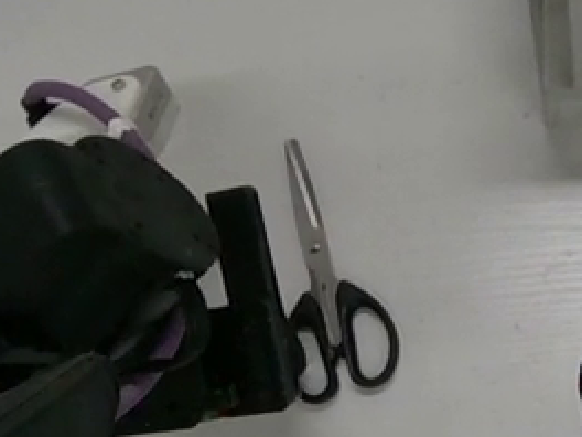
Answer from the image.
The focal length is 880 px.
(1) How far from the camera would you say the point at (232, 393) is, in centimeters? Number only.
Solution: 38.0
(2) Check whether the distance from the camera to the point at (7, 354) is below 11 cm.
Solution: No
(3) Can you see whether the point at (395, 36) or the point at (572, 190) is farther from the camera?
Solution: point at (395, 36)
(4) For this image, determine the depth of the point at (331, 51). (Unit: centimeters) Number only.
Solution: 53.3
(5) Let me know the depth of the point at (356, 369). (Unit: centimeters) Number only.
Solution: 45.3
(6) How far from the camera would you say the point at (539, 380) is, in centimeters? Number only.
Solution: 42.6
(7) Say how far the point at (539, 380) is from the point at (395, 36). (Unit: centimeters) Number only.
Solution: 22.1
